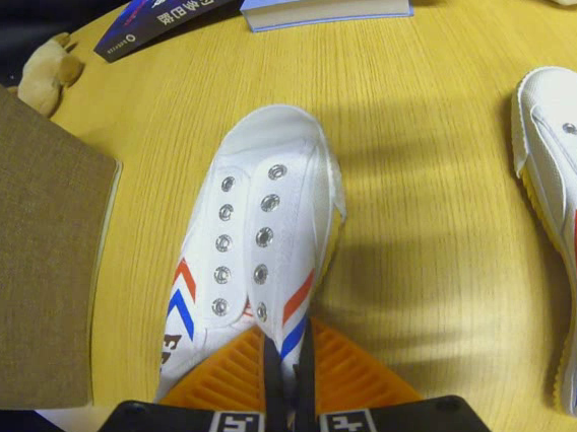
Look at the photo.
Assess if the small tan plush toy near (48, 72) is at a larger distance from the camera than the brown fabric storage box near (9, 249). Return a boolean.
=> True
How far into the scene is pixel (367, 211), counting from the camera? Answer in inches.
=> Approximately 7.8 in.
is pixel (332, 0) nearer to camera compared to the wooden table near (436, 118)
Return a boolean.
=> False
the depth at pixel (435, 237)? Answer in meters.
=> Approximately 0.179 m.
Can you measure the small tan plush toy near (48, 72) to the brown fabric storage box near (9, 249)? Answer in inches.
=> Approximately 16.3 in.
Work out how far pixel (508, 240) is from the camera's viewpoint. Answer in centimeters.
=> Approximately 16.2 cm.
